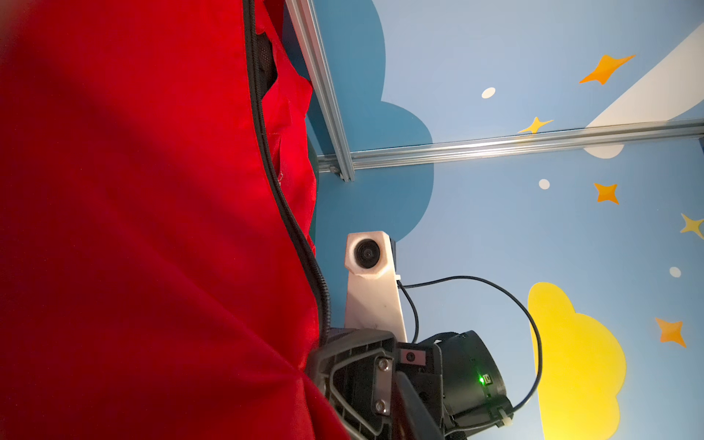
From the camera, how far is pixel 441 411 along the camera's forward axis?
149 mm

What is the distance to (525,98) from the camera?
0.50m

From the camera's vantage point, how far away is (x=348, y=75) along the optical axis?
1.551 ft

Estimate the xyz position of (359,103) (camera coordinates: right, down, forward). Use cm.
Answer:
(2.8, -27.7, 53.6)

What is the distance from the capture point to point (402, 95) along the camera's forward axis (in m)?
0.51

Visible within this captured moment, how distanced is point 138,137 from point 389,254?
163 millimetres

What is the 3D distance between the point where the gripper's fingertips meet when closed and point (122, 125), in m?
0.15

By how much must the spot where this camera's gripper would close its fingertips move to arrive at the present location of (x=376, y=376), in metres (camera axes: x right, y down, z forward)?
(0.018, 0.024, 0.052)

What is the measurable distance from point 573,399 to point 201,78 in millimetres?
767

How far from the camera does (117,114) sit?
0.12 metres

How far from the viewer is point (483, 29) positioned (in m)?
0.39

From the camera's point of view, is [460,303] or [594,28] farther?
[460,303]

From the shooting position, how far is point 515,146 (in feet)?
1.99

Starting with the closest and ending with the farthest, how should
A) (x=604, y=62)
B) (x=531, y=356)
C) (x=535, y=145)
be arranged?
(x=604, y=62) → (x=531, y=356) → (x=535, y=145)

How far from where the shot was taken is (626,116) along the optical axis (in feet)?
1.75

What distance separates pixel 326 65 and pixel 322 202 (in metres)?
0.35

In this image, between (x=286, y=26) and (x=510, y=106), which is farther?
(x=510, y=106)

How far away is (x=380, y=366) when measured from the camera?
0.487 feet

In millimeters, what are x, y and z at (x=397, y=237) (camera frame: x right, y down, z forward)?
(132, -5, 642)

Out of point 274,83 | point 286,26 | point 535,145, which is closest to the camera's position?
point 274,83

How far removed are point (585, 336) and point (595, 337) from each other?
18 mm

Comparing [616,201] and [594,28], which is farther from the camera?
[616,201]

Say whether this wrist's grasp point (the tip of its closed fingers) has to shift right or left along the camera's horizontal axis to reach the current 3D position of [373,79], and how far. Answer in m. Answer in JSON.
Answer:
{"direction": "right", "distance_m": 0.052}

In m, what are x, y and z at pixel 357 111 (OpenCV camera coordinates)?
(0.025, -0.272, 0.557)

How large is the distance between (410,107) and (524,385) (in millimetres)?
612

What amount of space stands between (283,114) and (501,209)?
54.5cm

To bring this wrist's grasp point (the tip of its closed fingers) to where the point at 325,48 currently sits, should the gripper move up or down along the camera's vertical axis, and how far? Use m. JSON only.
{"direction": "up", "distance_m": 0.359}
